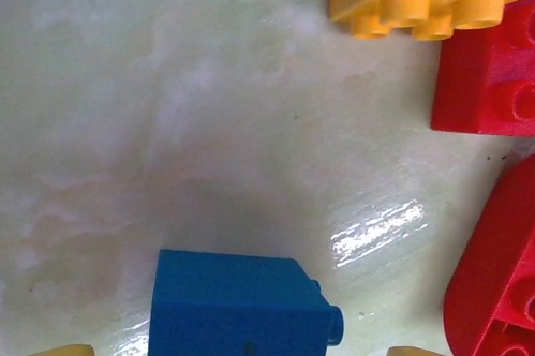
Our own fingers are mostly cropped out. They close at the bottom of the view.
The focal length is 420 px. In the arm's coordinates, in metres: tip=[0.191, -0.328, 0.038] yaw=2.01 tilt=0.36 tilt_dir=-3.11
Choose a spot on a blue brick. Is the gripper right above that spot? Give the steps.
Blue brick: pixel (235, 343)
Going straight down, the gripper lands at: (239, 340)
Error right in the picture ≈ -0.002 m
Error up in the picture ≈ 0.002 m
Picture right, in the arm's axes = (cos(yaw), sin(yaw)) = (cos(2.01), sin(2.01)) = (-0.425, 0.905)
Picture up, in the arm's axes = (-sin(yaw), cos(yaw)) = (-0.905, -0.425)
Move = error right · picture right + error up · picture up = -0.002 · (-0.425, 0.905) + 0.002 · (-0.905, -0.425) = (-0.001, -0.003) m
Goal = tip + move = (0.191, -0.328) + (-0.001, -0.003) = (0.190, -0.331) m
Length of the move = √((-0.001)² + (-0.003)²) = 0.003 m
Lined up (within 0.02 m)? 0.003 < 0.02, so yes
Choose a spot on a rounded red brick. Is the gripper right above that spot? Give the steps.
Rounded red brick: pixel (524, 273)
Going straight down, the gripper lands at: (239, 340)
Error right in the picture ≈ 0.077 m
Error up in the picture ≈ 0.010 m
Picture right, in the arm's axes = (cos(yaw), sin(yaw)) = (cos(2.01), sin(2.01)) = (-0.425, 0.905)
Picture up, in the arm's axes = (-sin(yaw), cos(yaw)) = (-0.905, -0.425)
Move = error right · picture right + error up · picture up = 0.077 · (-0.425, 0.905) + 0.010 · (-0.905, -0.425) = (-0.042, 0.065) m
Goal = tip + move = (0.191, -0.328) + (-0.042, 0.065) = (0.149, -0.263) m
Length of the move = √((-0.042)² + 0.065²) = 0.077 m
Lined up (within 0.02 m)? 0.077 ≥ 0.02, so no
